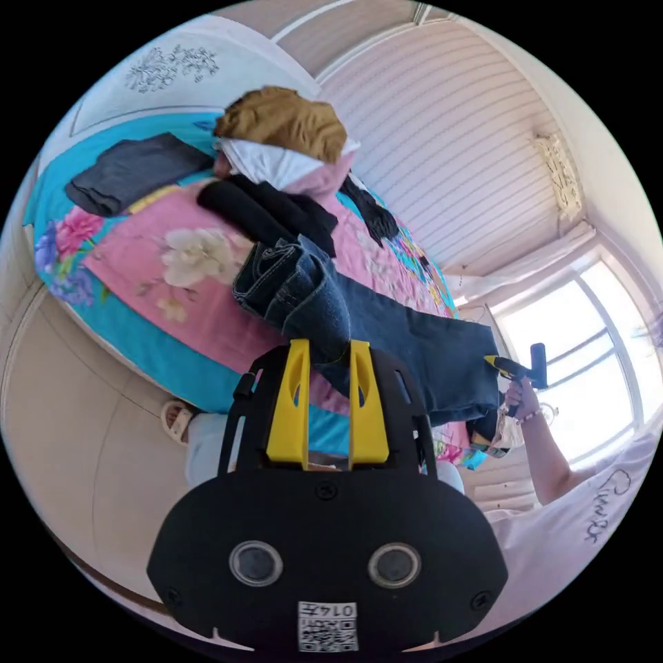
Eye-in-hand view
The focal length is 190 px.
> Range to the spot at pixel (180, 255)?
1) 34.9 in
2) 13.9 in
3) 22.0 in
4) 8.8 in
4
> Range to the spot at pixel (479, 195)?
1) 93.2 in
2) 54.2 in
2
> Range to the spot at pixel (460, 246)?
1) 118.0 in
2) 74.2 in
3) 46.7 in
2
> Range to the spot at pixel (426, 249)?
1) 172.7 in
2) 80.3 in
2
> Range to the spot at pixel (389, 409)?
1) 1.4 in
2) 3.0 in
2
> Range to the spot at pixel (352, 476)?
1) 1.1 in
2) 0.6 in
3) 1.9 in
3
